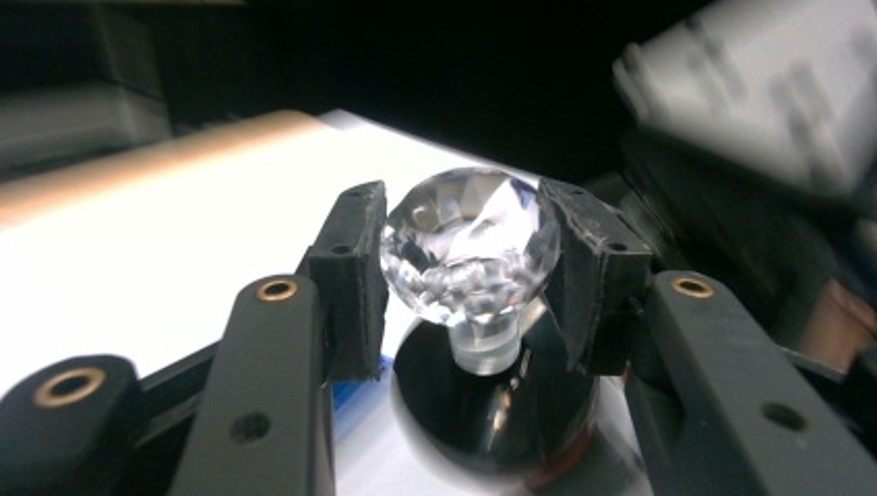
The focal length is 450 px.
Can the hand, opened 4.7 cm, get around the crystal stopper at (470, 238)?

Yes

